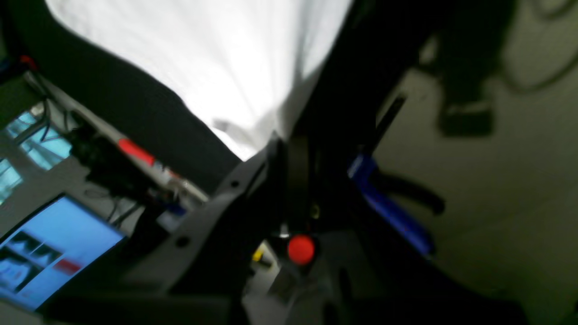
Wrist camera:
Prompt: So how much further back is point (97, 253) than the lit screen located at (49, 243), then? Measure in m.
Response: 0.130

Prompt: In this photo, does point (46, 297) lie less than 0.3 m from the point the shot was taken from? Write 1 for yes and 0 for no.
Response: 0

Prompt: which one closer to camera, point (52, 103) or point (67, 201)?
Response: point (52, 103)

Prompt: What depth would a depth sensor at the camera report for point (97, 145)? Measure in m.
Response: 0.527

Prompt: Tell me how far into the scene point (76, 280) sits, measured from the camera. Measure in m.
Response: 0.864

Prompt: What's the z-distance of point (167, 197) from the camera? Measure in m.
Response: 0.592

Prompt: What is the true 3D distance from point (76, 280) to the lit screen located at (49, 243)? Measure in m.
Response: 0.208

